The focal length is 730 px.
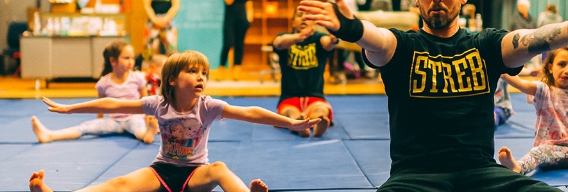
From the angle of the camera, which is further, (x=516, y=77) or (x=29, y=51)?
(x=29, y=51)

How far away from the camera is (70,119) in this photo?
23.2 feet

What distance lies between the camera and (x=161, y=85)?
3.60 metres

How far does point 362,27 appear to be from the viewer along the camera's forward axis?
8.81ft

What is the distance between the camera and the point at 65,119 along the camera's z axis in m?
7.00

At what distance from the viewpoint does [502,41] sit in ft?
9.68

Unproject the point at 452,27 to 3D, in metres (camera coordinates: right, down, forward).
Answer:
(0.70, -0.28, 3.04)

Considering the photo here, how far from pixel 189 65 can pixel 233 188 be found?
0.63 m

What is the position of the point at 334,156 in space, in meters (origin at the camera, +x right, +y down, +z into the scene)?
(0.33, 0.40, 4.81)

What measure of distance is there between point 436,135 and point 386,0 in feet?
35.4

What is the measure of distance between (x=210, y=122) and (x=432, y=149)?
118 cm

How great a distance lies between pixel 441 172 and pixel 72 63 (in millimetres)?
8940

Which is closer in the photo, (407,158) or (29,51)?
(407,158)

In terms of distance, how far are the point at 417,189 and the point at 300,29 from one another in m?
3.28

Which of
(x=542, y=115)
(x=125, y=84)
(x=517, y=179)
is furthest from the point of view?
(x=125, y=84)

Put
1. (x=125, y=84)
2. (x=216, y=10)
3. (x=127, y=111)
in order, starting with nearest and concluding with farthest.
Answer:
(x=127, y=111) < (x=125, y=84) < (x=216, y=10)

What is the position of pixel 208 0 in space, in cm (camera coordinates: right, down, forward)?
(-145, -183, 1418)

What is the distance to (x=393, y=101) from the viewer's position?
10.1ft

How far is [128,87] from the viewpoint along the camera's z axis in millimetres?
5894

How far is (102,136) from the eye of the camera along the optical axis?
5.89 m

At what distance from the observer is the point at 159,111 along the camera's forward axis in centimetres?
362

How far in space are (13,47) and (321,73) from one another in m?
9.68

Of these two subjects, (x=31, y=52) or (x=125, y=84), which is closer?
(x=125, y=84)
